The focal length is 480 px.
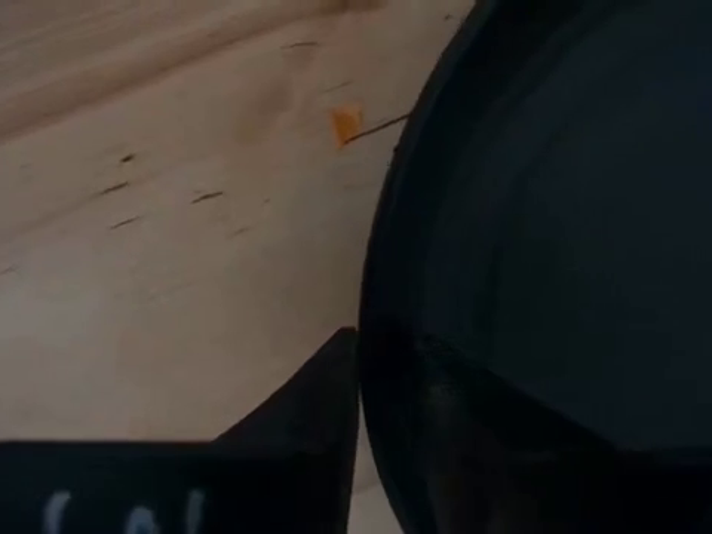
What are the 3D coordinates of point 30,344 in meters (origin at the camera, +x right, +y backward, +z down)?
(-0.078, -0.112, 0.019)

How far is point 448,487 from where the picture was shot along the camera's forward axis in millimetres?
77

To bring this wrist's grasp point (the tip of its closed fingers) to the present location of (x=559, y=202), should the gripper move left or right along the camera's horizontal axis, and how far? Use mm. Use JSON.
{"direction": "right", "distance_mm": 39}

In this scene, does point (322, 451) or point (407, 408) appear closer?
point (322, 451)

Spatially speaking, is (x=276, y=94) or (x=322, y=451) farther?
(x=276, y=94)

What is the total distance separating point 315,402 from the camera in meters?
0.070

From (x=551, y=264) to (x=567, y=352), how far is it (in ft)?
0.073

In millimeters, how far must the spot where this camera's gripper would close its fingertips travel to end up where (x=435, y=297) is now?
17

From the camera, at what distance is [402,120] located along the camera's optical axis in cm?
11.0

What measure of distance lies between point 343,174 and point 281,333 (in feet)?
0.135

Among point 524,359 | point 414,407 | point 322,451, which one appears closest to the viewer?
point 322,451

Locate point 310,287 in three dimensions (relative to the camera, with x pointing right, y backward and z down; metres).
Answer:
(-0.011, -0.116, 0.005)

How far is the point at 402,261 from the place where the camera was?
0.108m

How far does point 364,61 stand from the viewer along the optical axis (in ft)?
0.350

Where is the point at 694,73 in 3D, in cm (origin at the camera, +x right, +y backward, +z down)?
(7.3, -10.5, -4.2)

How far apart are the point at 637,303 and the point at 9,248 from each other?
14.7cm

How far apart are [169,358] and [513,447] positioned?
0.087 metres

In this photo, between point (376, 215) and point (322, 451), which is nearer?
point (322, 451)

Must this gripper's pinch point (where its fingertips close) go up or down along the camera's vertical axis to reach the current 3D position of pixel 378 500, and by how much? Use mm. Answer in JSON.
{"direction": "down", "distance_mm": 44}

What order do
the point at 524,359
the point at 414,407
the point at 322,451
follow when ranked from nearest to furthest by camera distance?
the point at 322,451 < the point at 414,407 < the point at 524,359

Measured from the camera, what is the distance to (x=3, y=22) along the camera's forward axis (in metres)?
0.098

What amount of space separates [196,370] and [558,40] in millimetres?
110

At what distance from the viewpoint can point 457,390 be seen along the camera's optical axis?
75 millimetres

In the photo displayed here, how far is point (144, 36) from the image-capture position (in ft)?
0.332

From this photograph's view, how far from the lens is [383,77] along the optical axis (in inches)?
4.25

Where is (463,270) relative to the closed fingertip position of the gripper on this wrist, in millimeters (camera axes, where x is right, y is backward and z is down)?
(17, -1, -19)

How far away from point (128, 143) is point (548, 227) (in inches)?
3.78
